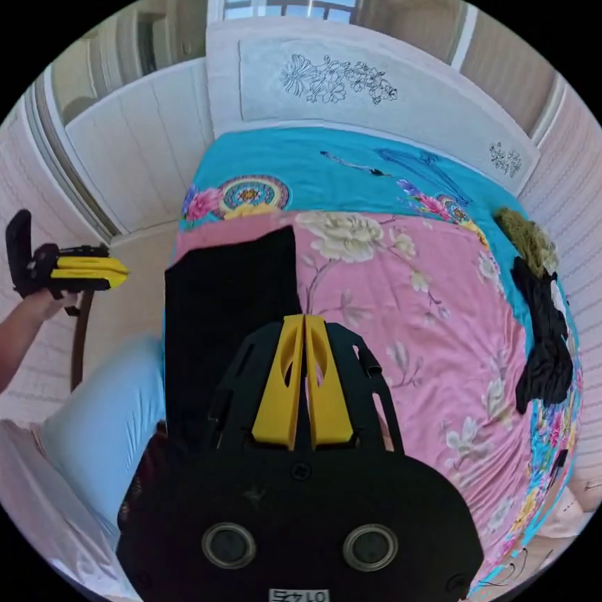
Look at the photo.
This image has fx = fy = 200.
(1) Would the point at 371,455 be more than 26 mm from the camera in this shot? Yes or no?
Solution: yes
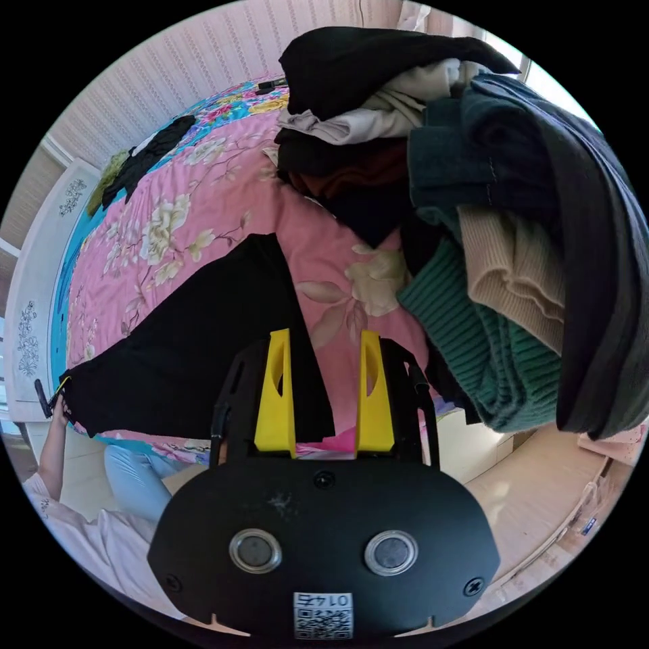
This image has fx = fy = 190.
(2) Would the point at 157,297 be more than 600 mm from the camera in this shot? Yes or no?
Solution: no
